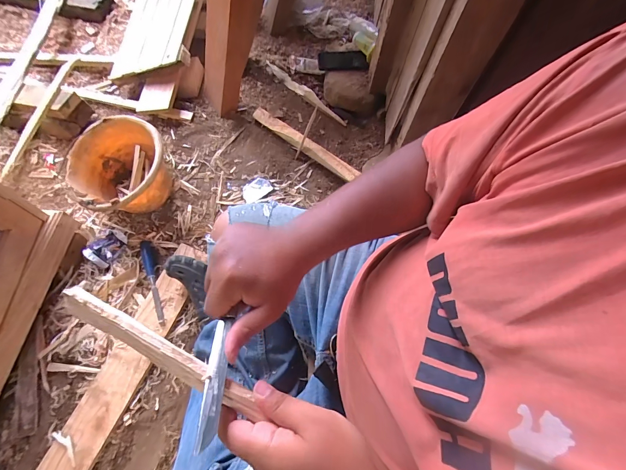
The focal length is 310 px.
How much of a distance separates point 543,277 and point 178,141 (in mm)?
1009

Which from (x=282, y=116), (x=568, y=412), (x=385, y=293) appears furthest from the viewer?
(x=282, y=116)

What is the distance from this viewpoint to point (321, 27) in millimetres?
1220

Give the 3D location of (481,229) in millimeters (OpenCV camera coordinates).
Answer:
(147, -5, 270)

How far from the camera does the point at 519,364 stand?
0.23 metres

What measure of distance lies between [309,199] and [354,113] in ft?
1.08

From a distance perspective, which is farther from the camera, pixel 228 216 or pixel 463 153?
pixel 228 216

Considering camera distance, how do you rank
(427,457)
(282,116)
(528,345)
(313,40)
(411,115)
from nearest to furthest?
1. (528,345)
2. (427,457)
3. (411,115)
4. (282,116)
5. (313,40)

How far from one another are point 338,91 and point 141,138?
594 mm

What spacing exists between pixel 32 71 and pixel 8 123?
0.24 meters

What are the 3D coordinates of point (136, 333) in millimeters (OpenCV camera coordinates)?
(-156, 87, 274)

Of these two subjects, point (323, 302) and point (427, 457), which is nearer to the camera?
point (427, 457)

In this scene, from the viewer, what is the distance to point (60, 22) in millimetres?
1167

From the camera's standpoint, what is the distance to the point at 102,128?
807 millimetres

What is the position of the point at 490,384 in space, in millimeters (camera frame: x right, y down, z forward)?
(139, 117, 241)

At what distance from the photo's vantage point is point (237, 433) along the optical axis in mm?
261

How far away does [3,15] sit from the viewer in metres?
1.19

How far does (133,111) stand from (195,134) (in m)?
0.23

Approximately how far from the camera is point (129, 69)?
967 millimetres

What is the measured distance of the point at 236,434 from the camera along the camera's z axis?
0.855 ft

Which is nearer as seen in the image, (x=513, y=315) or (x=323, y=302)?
(x=513, y=315)

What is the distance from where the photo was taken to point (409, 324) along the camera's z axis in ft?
1.07

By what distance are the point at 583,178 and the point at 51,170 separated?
122.9 cm
